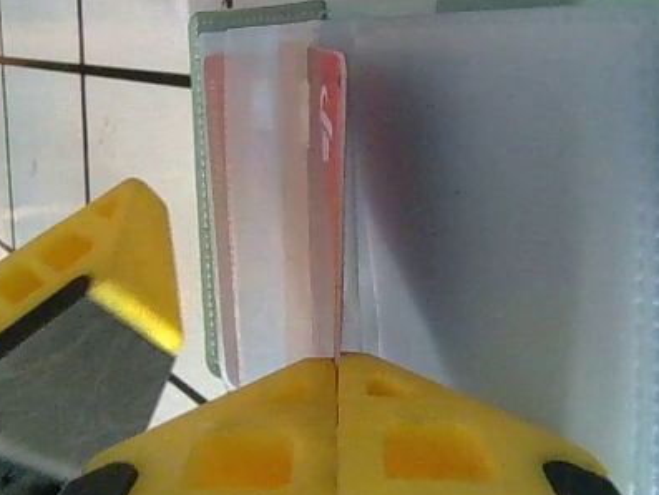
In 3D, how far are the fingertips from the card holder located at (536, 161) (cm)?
4.9 cm

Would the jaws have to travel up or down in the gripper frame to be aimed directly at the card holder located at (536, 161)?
up

